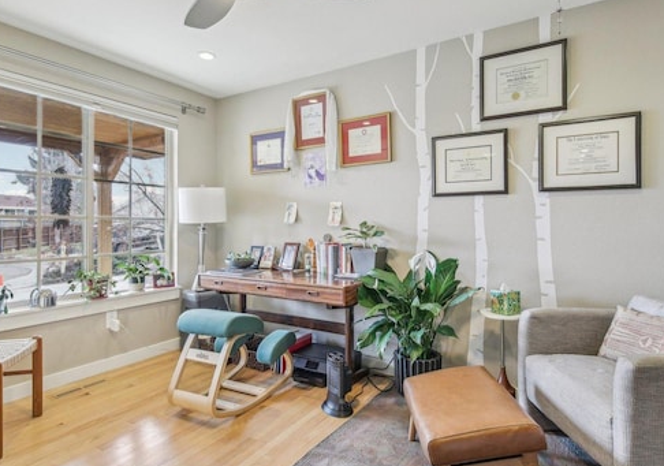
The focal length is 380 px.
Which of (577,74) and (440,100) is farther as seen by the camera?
(440,100)

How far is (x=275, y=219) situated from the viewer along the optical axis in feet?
11.4

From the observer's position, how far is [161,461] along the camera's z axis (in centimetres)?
180

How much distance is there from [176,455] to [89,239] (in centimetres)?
192

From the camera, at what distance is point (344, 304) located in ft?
8.29

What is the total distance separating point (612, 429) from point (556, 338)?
2.20 feet

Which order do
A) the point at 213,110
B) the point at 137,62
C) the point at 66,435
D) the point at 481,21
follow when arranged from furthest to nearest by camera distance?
the point at 213,110 → the point at 137,62 → the point at 481,21 → the point at 66,435

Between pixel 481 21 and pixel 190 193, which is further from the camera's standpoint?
pixel 190 193

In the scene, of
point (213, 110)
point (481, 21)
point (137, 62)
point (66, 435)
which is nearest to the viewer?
point (66, 435)

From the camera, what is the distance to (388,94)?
2.92 metres

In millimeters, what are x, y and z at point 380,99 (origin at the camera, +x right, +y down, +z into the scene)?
(373, -1023, 2955)

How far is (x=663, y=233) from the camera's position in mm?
2080

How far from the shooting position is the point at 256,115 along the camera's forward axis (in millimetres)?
3603

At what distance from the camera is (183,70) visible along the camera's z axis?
3.19 m

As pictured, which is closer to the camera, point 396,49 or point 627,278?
point 627,278

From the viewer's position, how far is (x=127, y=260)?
3274mm

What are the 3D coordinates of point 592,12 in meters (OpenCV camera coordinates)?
(1.52, -1.28, 2.27)

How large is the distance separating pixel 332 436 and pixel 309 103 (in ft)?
8.35

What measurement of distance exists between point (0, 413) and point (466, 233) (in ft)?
9.33

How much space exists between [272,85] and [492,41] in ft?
6.07

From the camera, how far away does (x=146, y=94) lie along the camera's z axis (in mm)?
3236

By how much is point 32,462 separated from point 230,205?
2.45 m

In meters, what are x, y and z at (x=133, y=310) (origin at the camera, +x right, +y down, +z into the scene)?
(-1.66, 0.65, 3.13)
